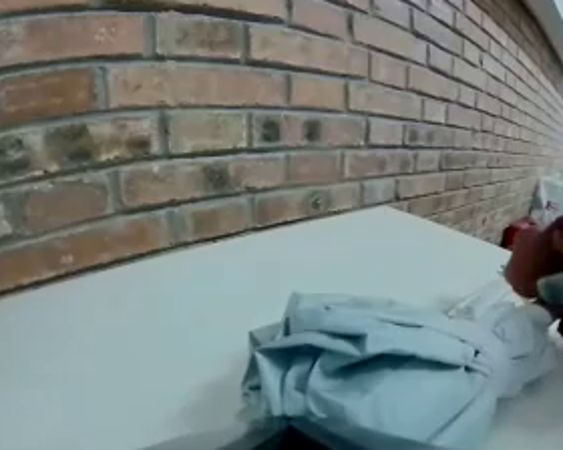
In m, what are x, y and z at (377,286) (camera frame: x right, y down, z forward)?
(0.111, 0.070, 0.337)

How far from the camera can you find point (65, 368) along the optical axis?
20.1 cm

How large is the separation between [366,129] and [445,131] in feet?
1.045

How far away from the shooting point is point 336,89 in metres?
0.486

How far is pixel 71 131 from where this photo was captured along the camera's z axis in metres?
0.293

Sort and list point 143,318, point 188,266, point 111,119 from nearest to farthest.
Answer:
point 143,318, point 111,119, point 188,266

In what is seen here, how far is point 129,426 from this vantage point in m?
0.162

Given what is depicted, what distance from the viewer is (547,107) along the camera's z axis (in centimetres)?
134.6

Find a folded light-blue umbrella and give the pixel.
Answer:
[399, 370]

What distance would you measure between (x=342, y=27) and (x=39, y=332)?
58.4 cm

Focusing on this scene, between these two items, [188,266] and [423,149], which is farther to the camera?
[423,149]

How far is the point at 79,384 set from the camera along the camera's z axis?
189mm

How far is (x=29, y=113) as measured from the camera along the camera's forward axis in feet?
0.859

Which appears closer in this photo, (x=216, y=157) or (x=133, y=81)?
(x=133, y=81)

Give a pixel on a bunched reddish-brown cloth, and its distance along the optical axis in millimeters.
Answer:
(559, 260), 190 millimeters

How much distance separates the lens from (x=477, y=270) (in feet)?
1.251

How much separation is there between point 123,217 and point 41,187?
0.101 metres

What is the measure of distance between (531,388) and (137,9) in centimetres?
54.5

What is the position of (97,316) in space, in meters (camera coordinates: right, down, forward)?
(-0.184, 0.087, 0.267)
